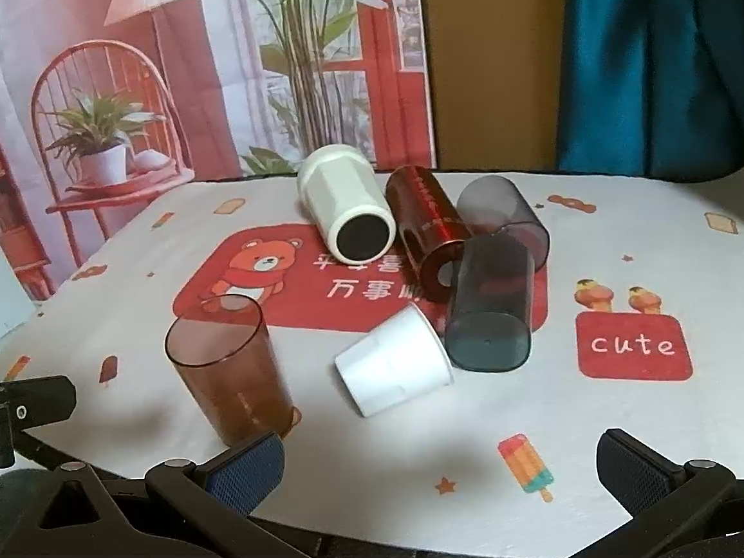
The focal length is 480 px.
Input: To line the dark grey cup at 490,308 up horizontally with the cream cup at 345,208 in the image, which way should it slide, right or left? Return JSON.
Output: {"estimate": "left"}
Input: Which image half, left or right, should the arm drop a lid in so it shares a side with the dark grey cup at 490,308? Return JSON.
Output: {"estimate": "right"}
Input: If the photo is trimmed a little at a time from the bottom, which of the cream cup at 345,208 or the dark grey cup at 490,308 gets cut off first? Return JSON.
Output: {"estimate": "the dark grey cup"}
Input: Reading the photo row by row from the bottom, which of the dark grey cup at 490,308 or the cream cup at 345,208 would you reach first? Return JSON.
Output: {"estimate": "the dark grey cup"}
